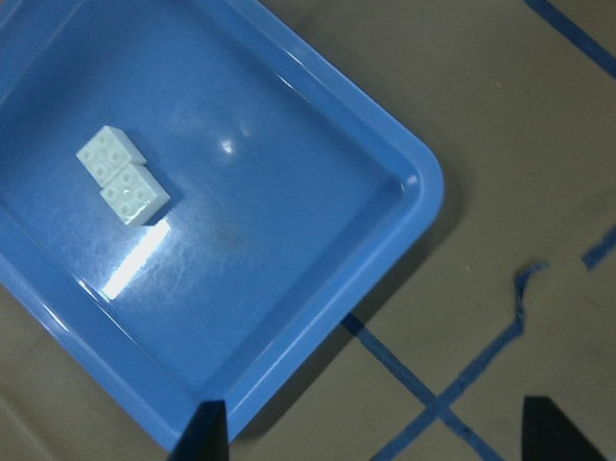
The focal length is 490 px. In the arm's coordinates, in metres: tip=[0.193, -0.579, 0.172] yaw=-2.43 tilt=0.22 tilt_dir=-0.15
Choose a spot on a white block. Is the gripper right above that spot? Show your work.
White block: at (133, 193)
Going straight down, the gripper lands at: (392, 332)
Error right in the picture ≈ -0.176 m
Error up in the picture ≈ 0.101 m
Picture right, in the arm's axes = (cos(yaw), sin(yaw)) = (cos(-2.43), sin(-2.43)) = (-0.757, -0.653)
Picture up, in the arm's axes = (-sin(yaw), cos(yaw)) = (0.653, -0.757)
Move = error right × picture right + error up × picture up = -0.176 × (-0.757, -0.653) + 0.101 × (0.653, -0.757) = (0.199, 0.038) m
Target = tip + move = (0.193, -0.579) + (0.199, 0.038) = (0.392, -0.541) m
Distance to move = √(0.199² + 0.038²) = 0.203 m
Lined up (within 0.02 m)? 0.203 ≥ 0.02, so no
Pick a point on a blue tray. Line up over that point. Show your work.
Blue tray: at (298, 185)
Going straight down, the gripper lands at: (392, 332)
Error right in the picture ≈ -0.062 m
Error up in the picture ≈ 0.104 m
Picture right, in the arm's axes = (cos(yaw), sin(yaw)) = (cos(-2.43), sin(-2.43)) = (-0.757, -0.653)
Picture up, in the arm's axes = (-sin(yaw), cos(yaw)) = (0.653, -0.757)
Move = error right × picture right + error up × picture up = -0.062 × (-0.757, -0.653) + 0.104 × (0.653, -0.757) = (0.115, -0.038) m
Target = tip + move = (0.193, -0.579) + (0.115, -0.038) = (0.308, -0.617) m
Distance to move = √(0.115² + (-0.038)²) = 0.121 m
Lined up before the move (within 0.02 m)? 0.121 ≥ 0.02, so no
